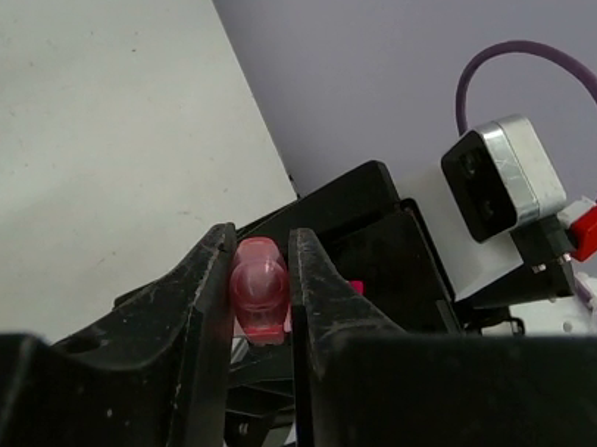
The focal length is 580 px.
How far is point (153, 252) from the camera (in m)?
0.505
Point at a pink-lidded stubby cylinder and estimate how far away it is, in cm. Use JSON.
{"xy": [258, 271], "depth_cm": 12.6}
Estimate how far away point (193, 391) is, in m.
0.076
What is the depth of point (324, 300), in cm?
9.4
